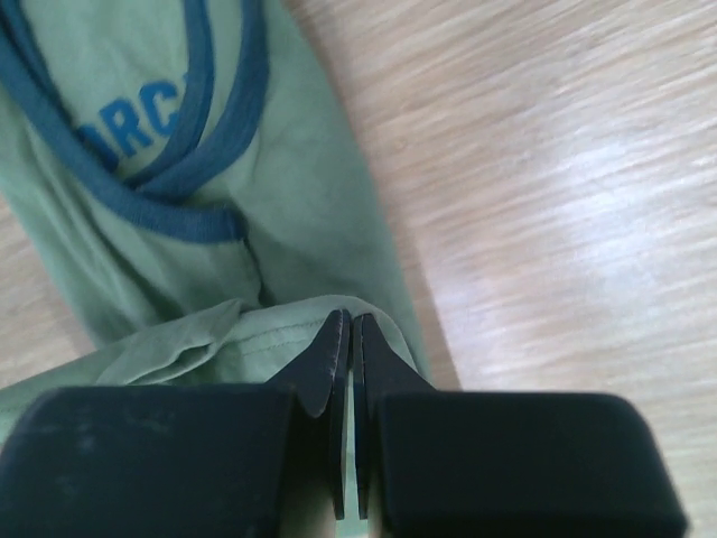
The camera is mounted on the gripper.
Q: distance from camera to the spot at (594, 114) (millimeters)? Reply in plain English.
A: It's 184 millimetres away.
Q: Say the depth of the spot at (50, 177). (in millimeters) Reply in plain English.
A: Roughly 229 millimetres.
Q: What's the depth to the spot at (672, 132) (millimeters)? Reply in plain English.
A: That's 181 millimetres.
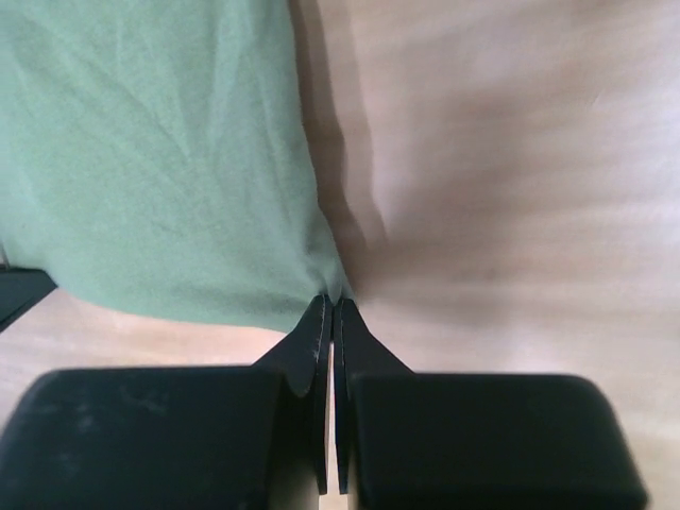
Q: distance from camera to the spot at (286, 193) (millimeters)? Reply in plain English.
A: It's 148 millimetres away.
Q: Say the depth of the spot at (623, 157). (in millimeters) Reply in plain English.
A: Roughly 103 millimetres.
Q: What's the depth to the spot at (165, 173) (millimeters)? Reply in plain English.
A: That's 174 millimetres.
